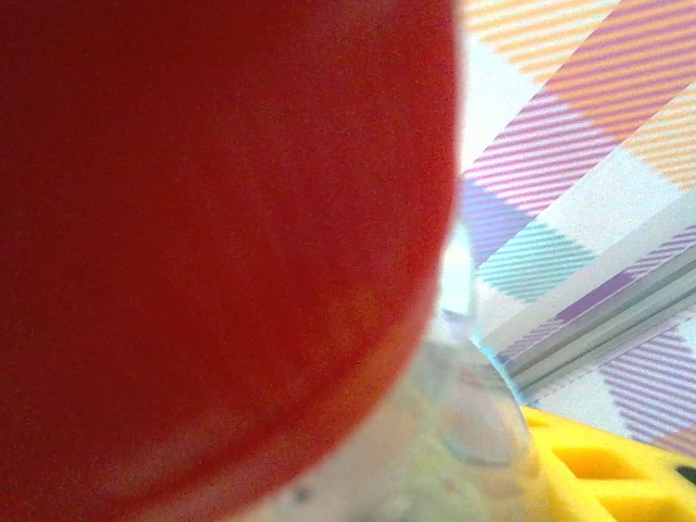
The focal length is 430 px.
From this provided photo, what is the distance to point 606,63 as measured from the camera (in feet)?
0.965

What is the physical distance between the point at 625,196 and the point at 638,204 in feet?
0.060

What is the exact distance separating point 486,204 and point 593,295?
0.602 ft

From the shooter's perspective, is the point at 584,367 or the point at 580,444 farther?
the point at 584,367

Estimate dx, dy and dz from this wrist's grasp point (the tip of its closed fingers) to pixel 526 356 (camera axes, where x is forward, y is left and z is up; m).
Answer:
(0.433, -0.226, -0.081)

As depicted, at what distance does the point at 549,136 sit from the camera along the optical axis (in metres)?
0.334

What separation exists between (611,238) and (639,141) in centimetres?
10.3

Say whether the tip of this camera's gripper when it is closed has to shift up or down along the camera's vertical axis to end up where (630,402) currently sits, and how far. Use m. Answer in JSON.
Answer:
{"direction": "down", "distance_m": 0.108}

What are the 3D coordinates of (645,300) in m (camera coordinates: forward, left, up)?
(0.427, -0.306, -0.039)

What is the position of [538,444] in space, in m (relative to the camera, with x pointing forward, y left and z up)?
(0.070, -0.032, -0.030)

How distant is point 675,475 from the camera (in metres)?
0.060

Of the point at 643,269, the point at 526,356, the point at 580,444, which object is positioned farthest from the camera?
the point at 526,356

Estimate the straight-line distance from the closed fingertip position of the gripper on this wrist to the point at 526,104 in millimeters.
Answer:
303

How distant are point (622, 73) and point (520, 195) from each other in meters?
0.113

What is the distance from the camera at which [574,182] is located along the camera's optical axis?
36.2cm

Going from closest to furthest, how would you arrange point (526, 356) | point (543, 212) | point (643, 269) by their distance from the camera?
point (543, 212) → point (643, 269) → point (526, 356)

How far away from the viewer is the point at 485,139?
0.338 m

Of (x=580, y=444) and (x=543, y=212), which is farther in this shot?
(x=543, y=212)

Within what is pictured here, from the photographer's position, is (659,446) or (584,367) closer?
(659,446)

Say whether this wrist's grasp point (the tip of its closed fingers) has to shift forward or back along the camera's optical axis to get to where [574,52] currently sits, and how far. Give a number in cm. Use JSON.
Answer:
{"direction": "forward", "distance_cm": 19.7}

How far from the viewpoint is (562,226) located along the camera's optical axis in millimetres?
395

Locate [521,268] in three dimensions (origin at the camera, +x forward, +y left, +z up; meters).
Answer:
(0.434, -0.182, -0.006)

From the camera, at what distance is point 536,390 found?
52.4 cm

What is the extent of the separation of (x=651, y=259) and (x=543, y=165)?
175 mm

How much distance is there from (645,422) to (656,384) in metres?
0.039

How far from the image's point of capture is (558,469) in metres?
0.063

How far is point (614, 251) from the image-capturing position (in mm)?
415
